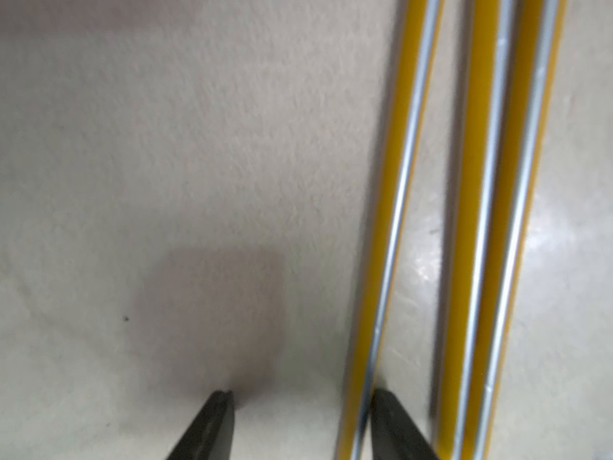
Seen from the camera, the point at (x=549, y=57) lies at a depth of six centimetres.
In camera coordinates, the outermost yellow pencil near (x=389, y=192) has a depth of seven centimetres.
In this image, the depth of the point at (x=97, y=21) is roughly seven centimetres.
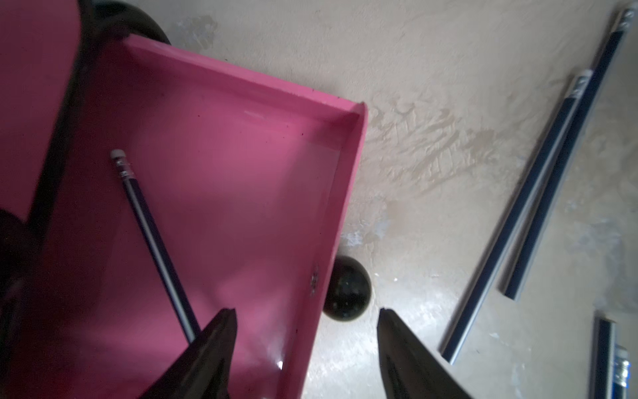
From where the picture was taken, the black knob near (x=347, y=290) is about eleven centimetres away.
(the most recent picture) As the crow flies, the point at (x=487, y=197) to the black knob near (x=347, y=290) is eleven centimetres.
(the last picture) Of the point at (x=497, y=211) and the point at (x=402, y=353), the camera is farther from the point at (x=497, y=211).
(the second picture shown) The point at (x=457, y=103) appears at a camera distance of fourteen centimetres.
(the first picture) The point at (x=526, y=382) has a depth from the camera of nine centimetres.
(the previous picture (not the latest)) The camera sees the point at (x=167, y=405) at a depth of ten centimetres.
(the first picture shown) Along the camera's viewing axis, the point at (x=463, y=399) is nine centimetres out.
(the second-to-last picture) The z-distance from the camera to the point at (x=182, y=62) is seven centimetres.
